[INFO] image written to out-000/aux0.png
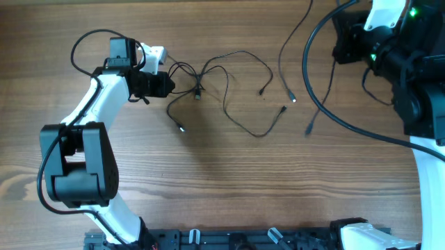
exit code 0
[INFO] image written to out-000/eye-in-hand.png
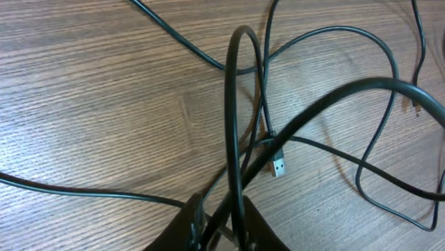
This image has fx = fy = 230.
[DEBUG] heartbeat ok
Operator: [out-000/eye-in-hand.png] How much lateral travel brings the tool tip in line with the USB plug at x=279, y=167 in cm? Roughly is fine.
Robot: right 4cm
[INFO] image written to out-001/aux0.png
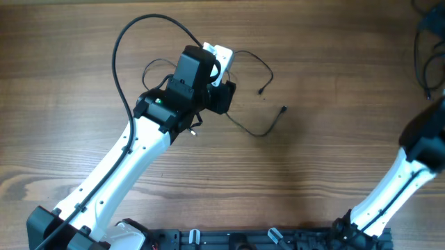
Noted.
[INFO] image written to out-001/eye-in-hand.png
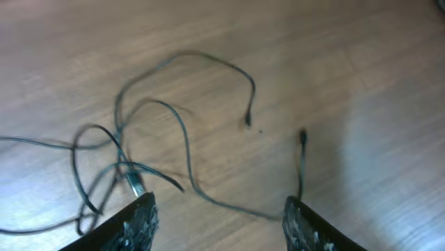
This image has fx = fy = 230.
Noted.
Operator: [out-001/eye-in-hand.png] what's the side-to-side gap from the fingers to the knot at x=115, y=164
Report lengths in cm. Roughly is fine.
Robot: left 14cm
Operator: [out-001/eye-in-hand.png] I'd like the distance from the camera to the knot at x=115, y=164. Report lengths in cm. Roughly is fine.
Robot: around 30cm
